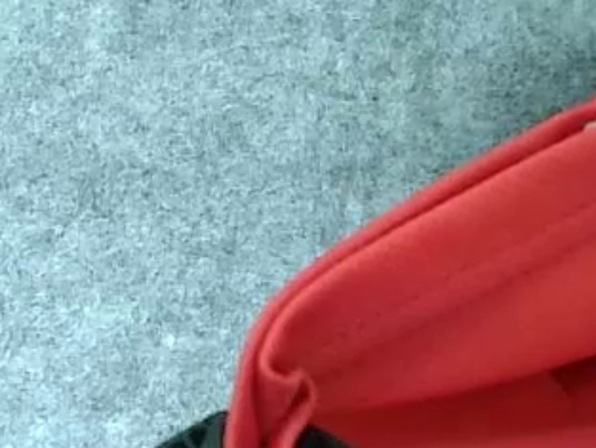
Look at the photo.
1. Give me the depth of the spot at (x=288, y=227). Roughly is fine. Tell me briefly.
Maybe 217 mm.
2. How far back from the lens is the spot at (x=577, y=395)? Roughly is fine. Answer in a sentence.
That's 174 mm.
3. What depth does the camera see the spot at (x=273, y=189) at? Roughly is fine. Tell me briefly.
219 mm.
